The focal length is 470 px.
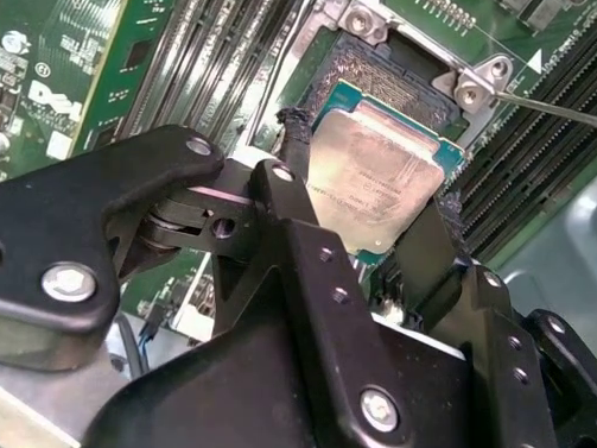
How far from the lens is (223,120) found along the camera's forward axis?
17.7cm

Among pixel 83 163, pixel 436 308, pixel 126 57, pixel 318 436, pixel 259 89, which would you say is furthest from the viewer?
pixel 259 89

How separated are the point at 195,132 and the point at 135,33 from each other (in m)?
0.054

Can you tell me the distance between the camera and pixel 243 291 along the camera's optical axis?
0.098m

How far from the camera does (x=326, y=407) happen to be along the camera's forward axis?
61mm

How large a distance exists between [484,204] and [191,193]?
0.132 m

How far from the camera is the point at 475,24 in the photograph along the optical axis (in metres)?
0.152

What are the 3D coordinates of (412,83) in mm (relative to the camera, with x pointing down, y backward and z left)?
(-49, -162, -40)

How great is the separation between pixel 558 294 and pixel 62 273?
17.3 centimetres

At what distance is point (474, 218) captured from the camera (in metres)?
0.193

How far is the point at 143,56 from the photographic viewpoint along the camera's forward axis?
156 mm

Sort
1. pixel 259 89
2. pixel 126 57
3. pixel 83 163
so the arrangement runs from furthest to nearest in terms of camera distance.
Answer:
pixel 259 89 > pixel 126 57 > pixel 83 163

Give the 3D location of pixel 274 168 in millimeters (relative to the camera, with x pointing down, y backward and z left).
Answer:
(-13, -112, 5)

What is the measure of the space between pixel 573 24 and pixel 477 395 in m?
0.134

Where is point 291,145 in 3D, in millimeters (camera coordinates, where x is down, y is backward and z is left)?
(-22, -130, 2)

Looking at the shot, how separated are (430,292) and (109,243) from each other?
84 millimetres

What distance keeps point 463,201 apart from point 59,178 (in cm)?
15.5

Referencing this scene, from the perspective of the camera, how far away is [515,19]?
15.0cm

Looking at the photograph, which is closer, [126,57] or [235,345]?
[235,345]

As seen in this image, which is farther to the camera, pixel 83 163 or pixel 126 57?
pixel 126 57

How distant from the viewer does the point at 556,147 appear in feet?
0.558

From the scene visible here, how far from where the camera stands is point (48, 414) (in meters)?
0.058

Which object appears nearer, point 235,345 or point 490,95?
point 235,345
